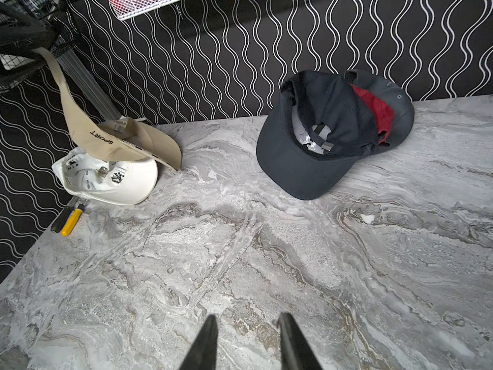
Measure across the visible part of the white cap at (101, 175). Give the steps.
True span ~ 26.1 cm
Opposite edges: (52, 167), (154, 184)
Span in pixels = sqrt((154 - 52)**2 + (184 - 167)**2) = 103 px
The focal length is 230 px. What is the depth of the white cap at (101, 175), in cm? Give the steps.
Depth = focal length * true span / span in pixels = 230 * 26.1 / 103 = 58.3 cm
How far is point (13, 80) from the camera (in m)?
0.402
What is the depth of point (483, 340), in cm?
26.3
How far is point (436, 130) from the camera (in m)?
0.460
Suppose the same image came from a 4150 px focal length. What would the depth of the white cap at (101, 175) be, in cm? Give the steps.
Depth = focal length * true span / span in pixels = 4150 * 26.1 / 103 = 1051.6 cm
